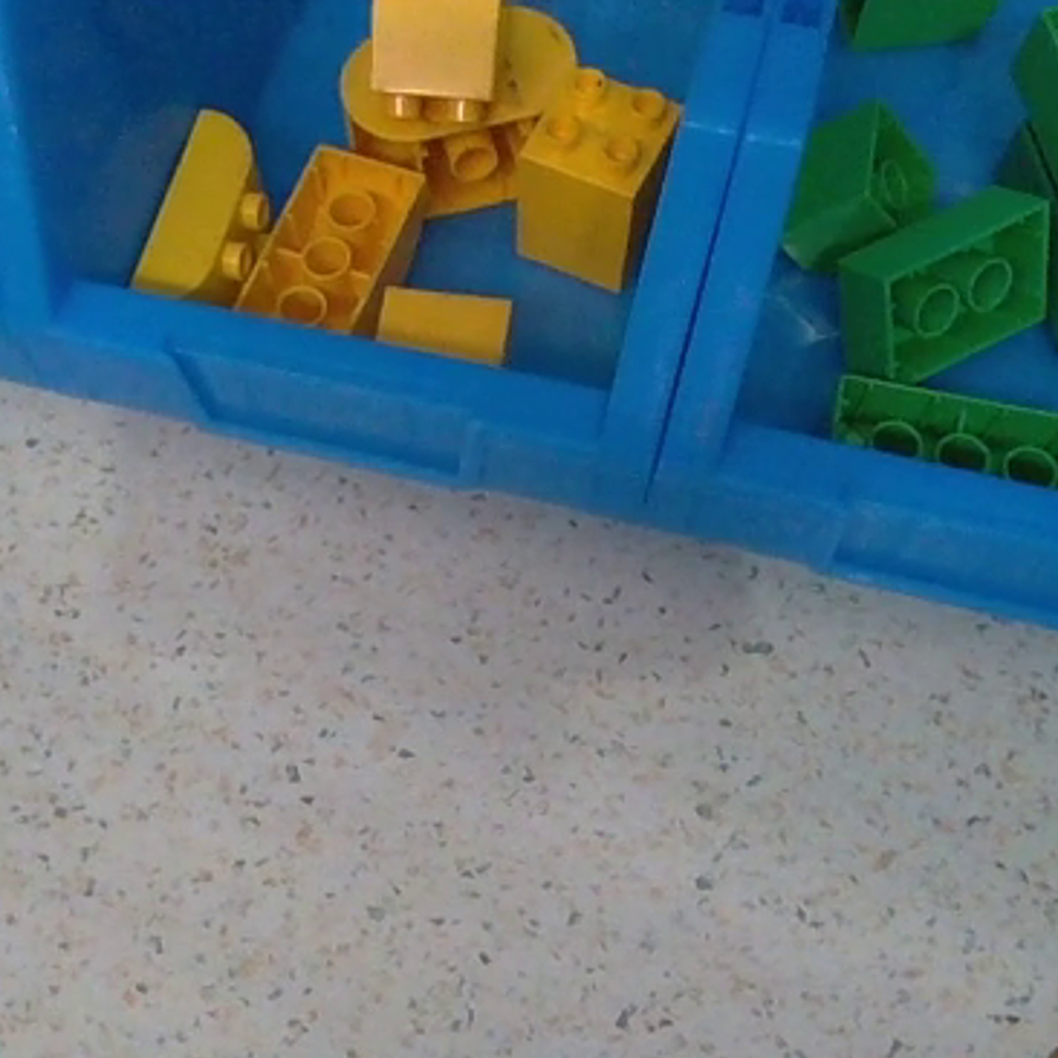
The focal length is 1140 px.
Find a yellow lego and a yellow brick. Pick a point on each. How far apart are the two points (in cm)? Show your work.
Yellow lego: at (215, 215), depth ≈ 28.8 cm
Yellow brick: at (594, 163), depth ≈ 27.9 cm
Offset in the image plane ≈ 9.6 cm
Depth offset = 28.8 - 27.9 = 0.9 cm
Distance = sqrt(offset in the image plane^2 + depth offset^2) = sqrt(9.6^2 + 0.9^2) = 9.6 cm
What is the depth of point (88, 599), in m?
0.297
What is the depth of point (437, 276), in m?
0.317
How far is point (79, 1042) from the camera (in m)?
0.264
